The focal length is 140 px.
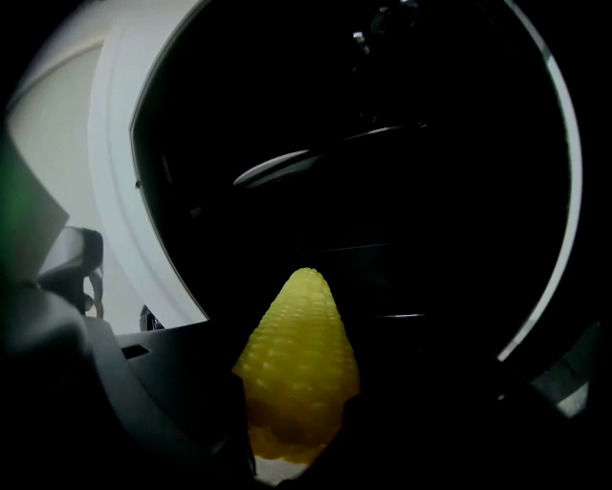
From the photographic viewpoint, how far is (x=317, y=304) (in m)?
0.10

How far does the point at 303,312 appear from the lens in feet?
0.29

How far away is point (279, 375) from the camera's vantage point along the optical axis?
50 mm

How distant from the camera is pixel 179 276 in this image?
0.17 metres

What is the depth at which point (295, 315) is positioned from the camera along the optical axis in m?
0.09

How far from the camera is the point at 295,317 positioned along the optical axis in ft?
0.28

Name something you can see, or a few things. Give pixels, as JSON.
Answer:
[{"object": "corn", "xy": [297, 373]}]

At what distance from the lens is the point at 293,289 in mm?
109
